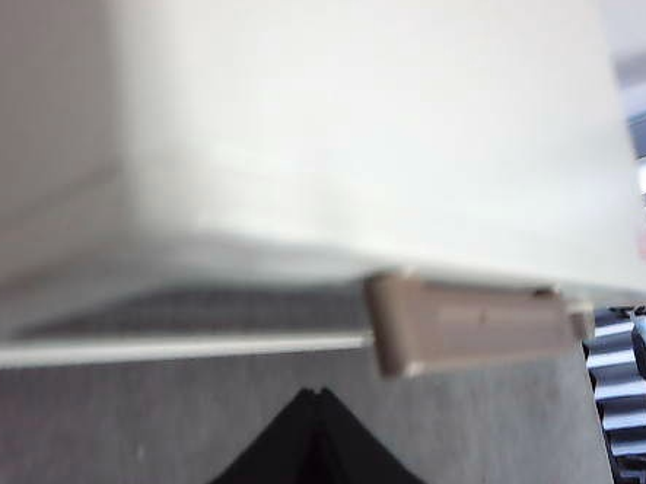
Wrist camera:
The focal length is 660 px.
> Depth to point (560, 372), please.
approximately 31.4in
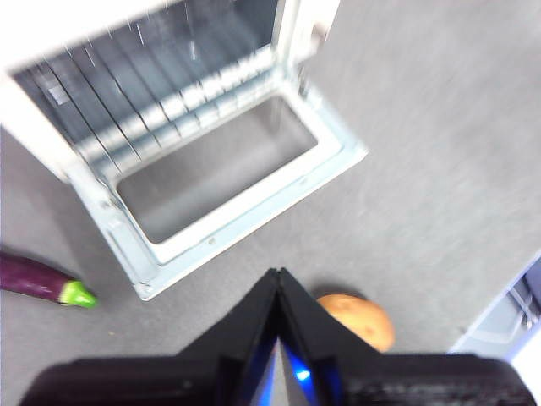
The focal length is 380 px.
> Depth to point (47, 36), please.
approximately 10.4in
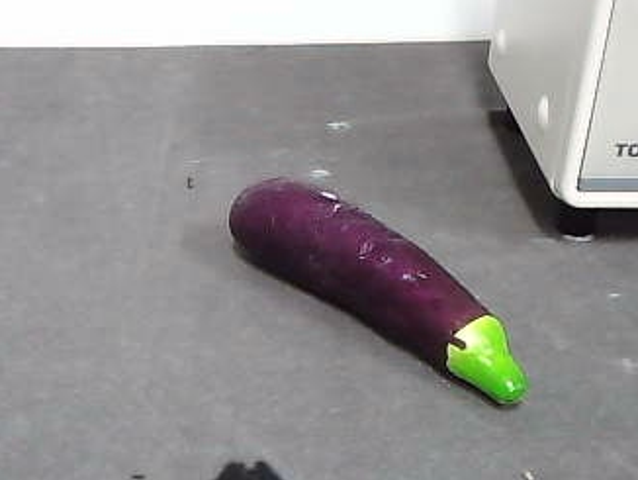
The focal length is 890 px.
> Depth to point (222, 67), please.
approximately 27.3in
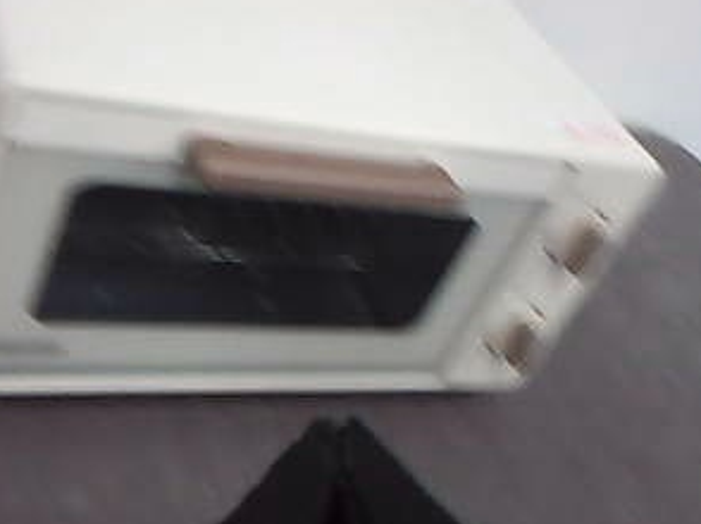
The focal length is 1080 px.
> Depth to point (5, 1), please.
approximately 17.7in
